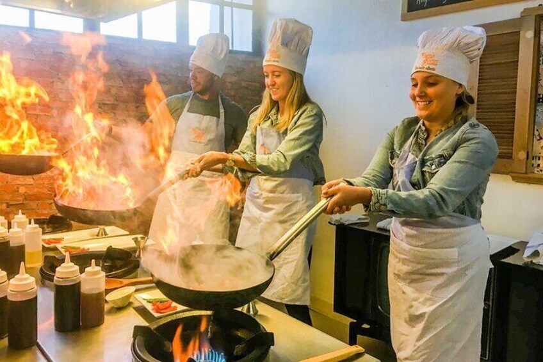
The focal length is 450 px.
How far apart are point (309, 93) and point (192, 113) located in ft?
4.20

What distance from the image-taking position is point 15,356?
1.17m

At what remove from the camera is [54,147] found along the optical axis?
3309mm

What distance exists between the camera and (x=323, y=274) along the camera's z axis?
3.95 m

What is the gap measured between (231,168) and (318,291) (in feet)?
5.97

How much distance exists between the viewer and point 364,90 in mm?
3590

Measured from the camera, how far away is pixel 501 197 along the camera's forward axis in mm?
2785

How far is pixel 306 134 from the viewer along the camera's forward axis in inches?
99.4

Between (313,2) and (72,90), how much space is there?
2.19 m

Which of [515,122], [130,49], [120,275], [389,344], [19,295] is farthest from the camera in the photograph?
[130,49]

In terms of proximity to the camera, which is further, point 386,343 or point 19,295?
point 386,343

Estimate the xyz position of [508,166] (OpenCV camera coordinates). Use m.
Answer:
(1.39, -0.08, 2.66)

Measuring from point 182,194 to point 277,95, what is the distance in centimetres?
108

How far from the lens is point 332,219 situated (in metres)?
3.12

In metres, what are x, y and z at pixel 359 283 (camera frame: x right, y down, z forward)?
(0.59, 0.68, 3.02)

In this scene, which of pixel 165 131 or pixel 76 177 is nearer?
pixel 76 177

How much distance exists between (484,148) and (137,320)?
1352mm

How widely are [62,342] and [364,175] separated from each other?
1.37 metres

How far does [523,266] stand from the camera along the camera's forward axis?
218cm

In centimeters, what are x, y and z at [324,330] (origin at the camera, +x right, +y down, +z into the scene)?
(42, 118, 358)

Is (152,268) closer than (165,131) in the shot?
Yes

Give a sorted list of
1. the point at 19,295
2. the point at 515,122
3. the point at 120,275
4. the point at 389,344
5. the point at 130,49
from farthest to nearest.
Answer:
1. the point at 130,49
2. the point at 389,344
3. the point at 515,122
4. the point at 120,275
5. the point at 19,295

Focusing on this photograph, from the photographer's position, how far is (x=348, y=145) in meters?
3.73
